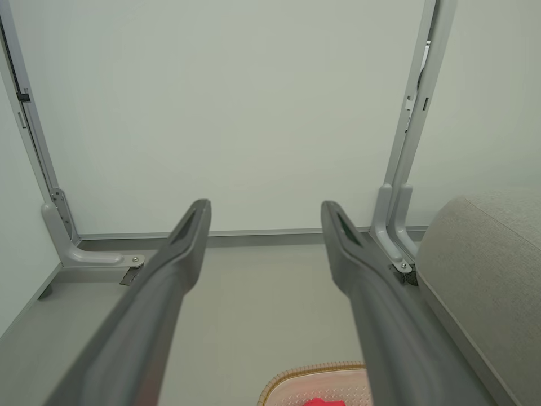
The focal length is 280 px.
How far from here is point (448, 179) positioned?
2.903 feet

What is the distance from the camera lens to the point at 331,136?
0.77 m

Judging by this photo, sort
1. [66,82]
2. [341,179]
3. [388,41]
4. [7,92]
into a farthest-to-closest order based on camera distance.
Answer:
[341,179] → [388,41] → [66,82] → [7,92]

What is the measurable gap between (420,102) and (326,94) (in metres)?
0.27

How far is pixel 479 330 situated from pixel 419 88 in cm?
59.0

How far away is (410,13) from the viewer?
650 millimetres

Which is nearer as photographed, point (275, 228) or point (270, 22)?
point (270, 22)

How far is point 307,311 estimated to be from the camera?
2.352 ft

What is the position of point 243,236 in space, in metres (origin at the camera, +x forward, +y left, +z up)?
(0.961, 0.093, -0.116)

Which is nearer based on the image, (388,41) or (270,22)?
(270,22)

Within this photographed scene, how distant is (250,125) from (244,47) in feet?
0.61

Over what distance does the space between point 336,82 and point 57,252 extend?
845mm

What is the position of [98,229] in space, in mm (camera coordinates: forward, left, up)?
(808, 522, -80)

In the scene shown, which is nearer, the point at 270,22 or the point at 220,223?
the point at 270,22

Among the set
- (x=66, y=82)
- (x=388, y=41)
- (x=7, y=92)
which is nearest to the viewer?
(x=7, y=92)

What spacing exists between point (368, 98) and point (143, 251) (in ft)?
2.67

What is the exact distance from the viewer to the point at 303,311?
71.6cm

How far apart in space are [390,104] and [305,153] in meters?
0.26

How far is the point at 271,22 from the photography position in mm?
617

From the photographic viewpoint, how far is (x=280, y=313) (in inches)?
27.79

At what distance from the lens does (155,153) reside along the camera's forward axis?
72.5cm

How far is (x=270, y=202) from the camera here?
844 mm

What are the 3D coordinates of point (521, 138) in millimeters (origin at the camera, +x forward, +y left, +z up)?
(846, -774, 197)
